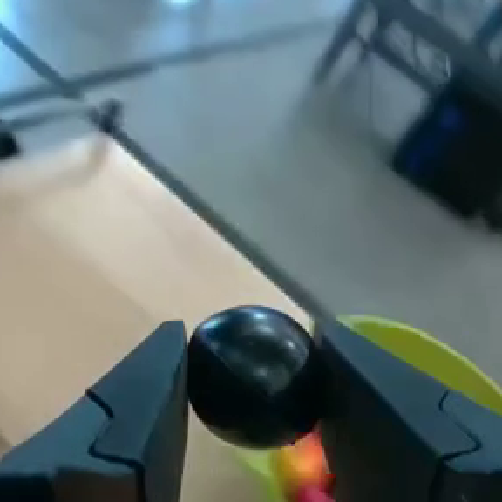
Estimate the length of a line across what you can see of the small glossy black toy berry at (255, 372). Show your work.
Physical span ≈ 2.4 cm
Edges: (255, 305), (255, 448)
Span in the image = 448 - 305 = 143 px
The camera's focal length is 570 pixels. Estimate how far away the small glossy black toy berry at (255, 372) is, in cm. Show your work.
Distance from the camera = focal length · physical span / span in the image = 570 · 2.4 / 143 = 9.6 cm
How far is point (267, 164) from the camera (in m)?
2.36
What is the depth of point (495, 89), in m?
2.31
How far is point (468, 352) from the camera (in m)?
2.02
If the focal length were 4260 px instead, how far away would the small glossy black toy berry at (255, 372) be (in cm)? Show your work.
Distance from the camera = focal length · physical span / span in the image = 4260 · 2.4 / 143 = 71.5 cm
